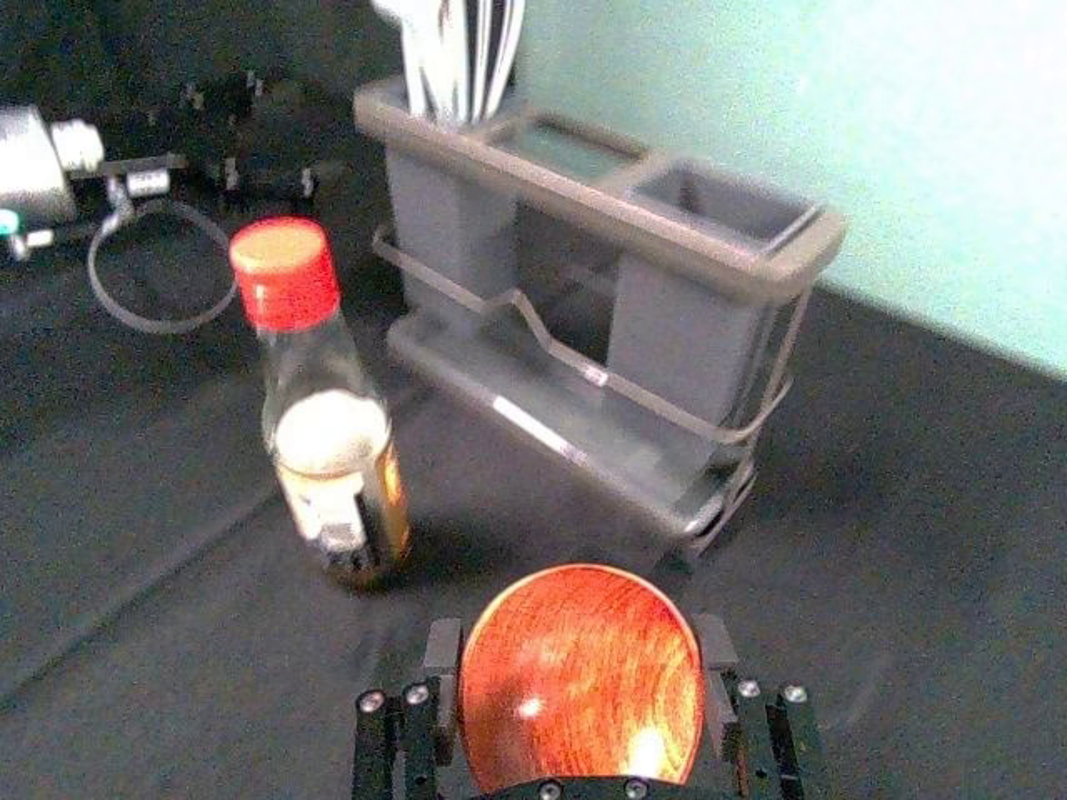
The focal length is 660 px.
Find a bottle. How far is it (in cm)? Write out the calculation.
Position in the image: (327, 434)
Edge pixels: (262, 420), (373, 384)
Size in the image = √((373 - 262)² + (420 - 384)²) = 117 px
Real size ≈ 4.2 cm
Depth = focal length × real size / size in the image = 660 × 4.2 / 117 = 23.7 cm
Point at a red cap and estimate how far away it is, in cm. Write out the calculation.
Position in the image: (279, 257)
Edge pixels: (271, 218), (297, 328)
Size in the image = √((297 - 271)² + (328 - 218)²) = 113 px
Real size ≈ 3.7 cm
Depth = focal length × real size / size in the image = 660 × 3.7 / 113 = 21.6 cm
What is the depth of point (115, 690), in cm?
27.8
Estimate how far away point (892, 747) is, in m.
0.271
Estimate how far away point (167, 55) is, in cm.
73.8
